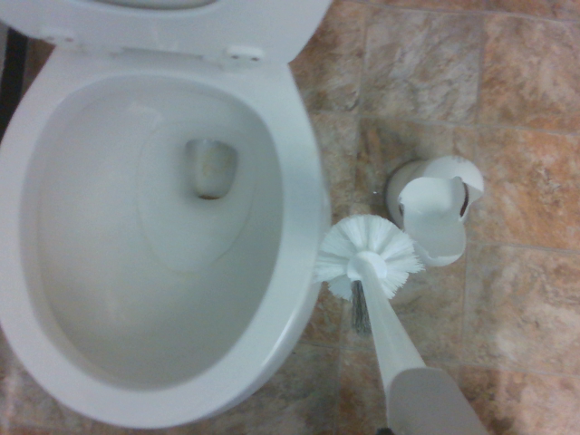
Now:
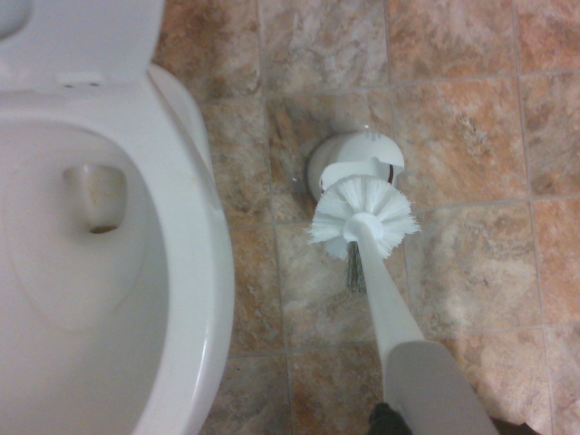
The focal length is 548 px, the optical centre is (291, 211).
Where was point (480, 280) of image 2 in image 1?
[532, 321]
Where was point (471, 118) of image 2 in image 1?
[547, 168]
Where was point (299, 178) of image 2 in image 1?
[379, 192]
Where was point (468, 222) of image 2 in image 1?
[530, 264]
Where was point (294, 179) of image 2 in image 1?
[374, 192]
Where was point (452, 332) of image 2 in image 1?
[498, 364]
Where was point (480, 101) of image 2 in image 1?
[557, 155]
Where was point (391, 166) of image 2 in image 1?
[467, 193]
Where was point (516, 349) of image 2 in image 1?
[556, 391]
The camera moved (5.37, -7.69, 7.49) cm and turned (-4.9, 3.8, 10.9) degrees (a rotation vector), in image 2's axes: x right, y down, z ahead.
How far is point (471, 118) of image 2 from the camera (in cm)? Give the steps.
In image 1: (547, 168)
Lens distortion: small
Without the rotation = (547, 168) rotated by (4.9, -3.8, -10.9) degrees = (491, 79)
Parallax in y = 79 - 118 = -39 px
Pixels from centre = 79 - 211 = -132 px
Depth = (focal length * move down - pixels from centre * move ahead) / parallax = (548 * (-7.69) - (-132) * 7.49) / (-39) = (-4214.12 - (-988.68)) / (-39) = -3225.44 / (-39) = 82.7 cm
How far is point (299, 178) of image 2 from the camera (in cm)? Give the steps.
In image 1: (379, 192)
Lens distortion: small
Without the rotation = (379, 192) rotated by (4.9, -3.8, -10.9) degrees = (333, 133)
Parallax in y = 133 - 178 = -45 px
Pixels from centre = 133 - 211 = -78 px
Depth = (focal length * move down - pixels from centre * move ahead) / parallax = (548 * (-7.69) - (-78) * 7.49) / (-45) = (-4214.12 - (-584.22)) / (-45) = -3629.9 / (-45) = 80.7 cm
